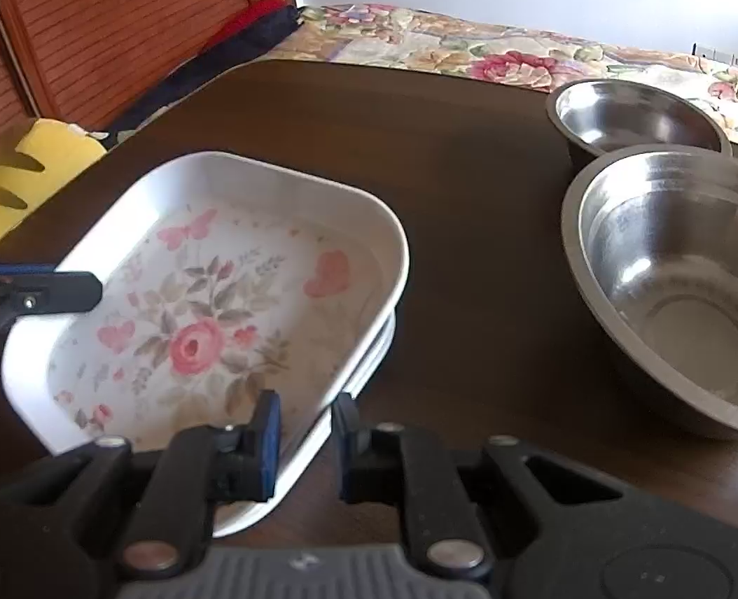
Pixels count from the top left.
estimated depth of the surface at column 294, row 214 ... 19.4cm
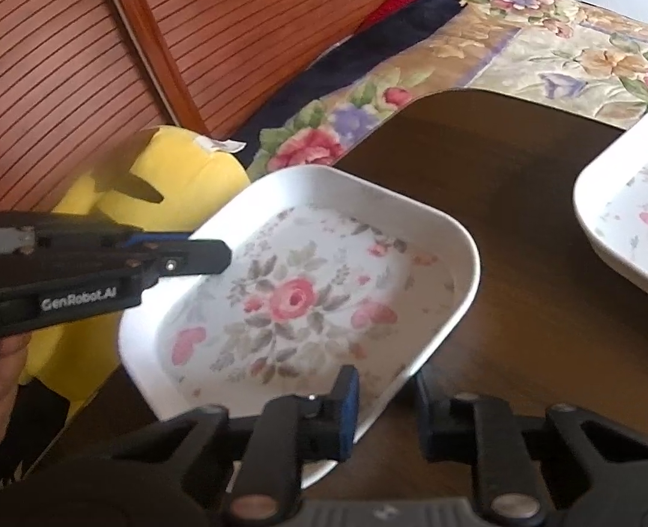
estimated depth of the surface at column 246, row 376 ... 17.2cm
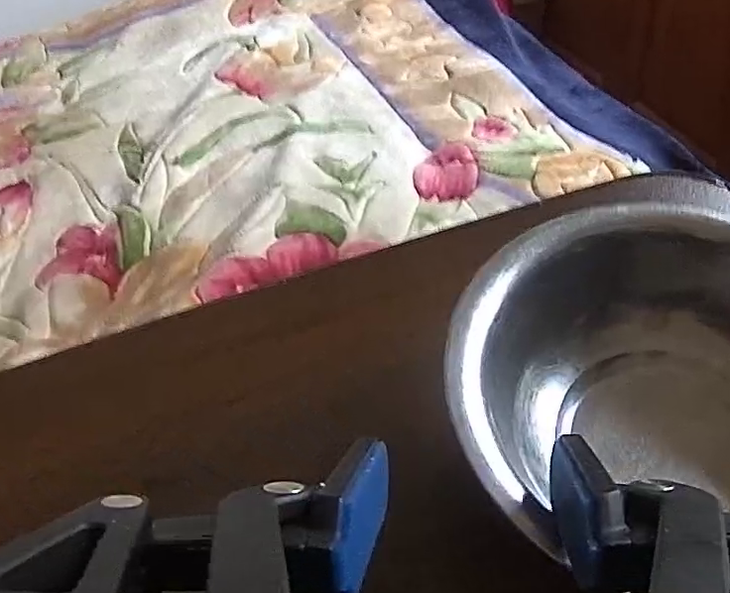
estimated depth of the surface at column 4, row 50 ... 100.1cm
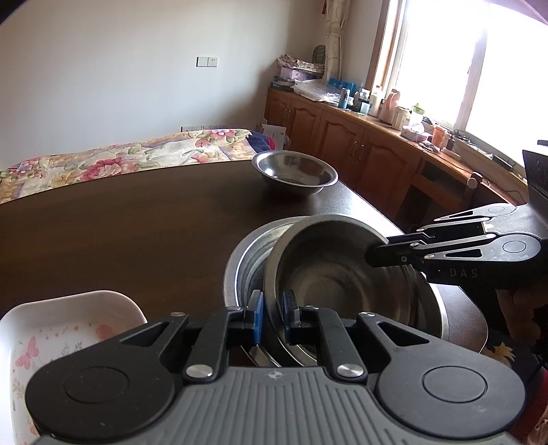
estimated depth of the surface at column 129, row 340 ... 7.1cm
